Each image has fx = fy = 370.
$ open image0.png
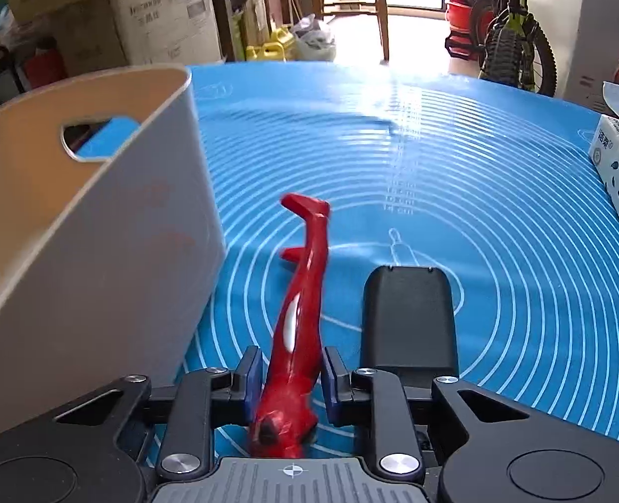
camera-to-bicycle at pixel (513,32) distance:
48.4 centimetres
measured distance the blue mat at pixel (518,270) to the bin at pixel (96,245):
21.9 centimetres
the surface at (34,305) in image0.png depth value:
7.5 centimetres
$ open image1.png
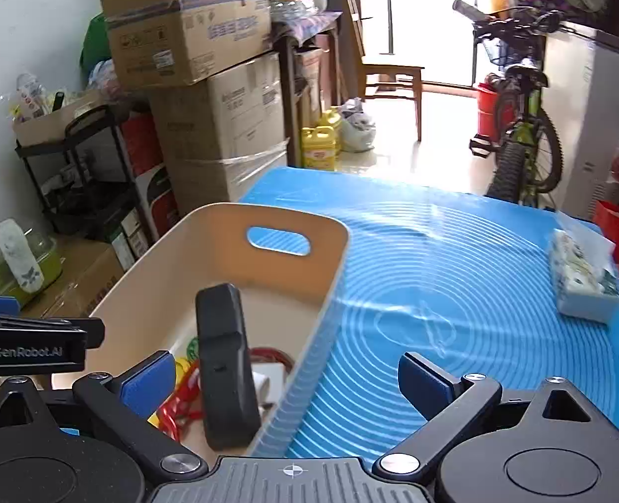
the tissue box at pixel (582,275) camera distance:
39.2 centimetres
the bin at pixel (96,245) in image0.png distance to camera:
9.8 centimetres
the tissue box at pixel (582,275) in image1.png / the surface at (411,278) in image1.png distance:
24.3 centimetres
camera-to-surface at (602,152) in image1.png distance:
108.6 centimetres
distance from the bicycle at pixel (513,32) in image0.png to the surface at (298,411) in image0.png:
67.0 centimetres
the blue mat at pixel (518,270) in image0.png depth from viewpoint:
20.3 centimetres
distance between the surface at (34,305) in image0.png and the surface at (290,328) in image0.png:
8.4 centimetres
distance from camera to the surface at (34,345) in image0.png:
7.5 centimetres
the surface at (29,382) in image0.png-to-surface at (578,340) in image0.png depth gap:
9.3 centimetres
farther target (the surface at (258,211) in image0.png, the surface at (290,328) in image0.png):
the surface at (258,211) in image0.png
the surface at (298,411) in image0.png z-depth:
11.0 centimetres
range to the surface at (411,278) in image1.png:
48.8 centimetres
